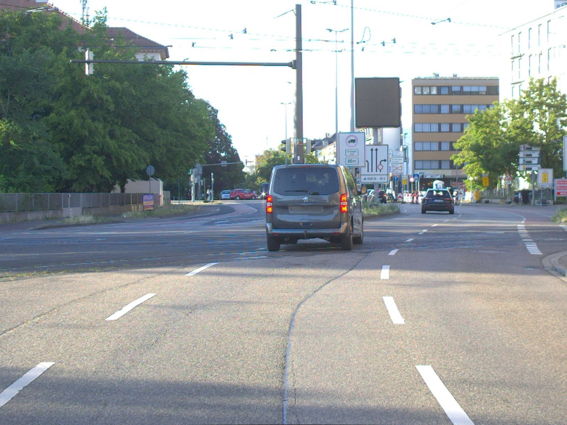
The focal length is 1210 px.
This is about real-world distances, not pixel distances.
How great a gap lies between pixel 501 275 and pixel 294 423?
12.2 m

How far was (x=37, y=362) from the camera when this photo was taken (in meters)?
9.82

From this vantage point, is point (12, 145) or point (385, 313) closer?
point (385, 313)

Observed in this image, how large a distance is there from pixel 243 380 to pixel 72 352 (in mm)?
1976

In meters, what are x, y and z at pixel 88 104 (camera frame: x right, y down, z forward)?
(-11.44, -6.30, 71.16)

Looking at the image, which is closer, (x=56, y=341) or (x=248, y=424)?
(x=248, y=424)

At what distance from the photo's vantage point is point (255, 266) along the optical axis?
66.8 feet

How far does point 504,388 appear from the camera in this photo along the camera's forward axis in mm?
8835

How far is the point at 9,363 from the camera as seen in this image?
978 cm

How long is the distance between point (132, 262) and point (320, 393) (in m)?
12.9

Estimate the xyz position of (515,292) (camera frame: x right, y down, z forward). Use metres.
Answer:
(3.16, 1.07, 16.53)

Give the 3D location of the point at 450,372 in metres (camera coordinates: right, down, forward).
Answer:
(1.32, 1.26, 9.60)

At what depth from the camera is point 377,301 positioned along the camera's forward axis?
48.6ft

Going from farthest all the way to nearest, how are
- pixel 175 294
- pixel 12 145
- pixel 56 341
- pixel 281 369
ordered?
pixel 12 145, pixel 175 294, pixel 56 341, pixel 281 369

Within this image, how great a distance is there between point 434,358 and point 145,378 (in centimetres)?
251

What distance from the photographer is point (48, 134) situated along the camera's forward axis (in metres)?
69.6

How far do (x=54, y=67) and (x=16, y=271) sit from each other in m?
42.9

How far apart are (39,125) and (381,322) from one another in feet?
165

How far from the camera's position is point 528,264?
872 inches

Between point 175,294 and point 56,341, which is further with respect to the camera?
point 175,294

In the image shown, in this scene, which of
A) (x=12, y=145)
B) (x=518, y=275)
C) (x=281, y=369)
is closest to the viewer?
(x=281, y=369)

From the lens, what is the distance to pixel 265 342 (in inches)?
443

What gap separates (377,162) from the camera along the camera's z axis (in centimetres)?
6292
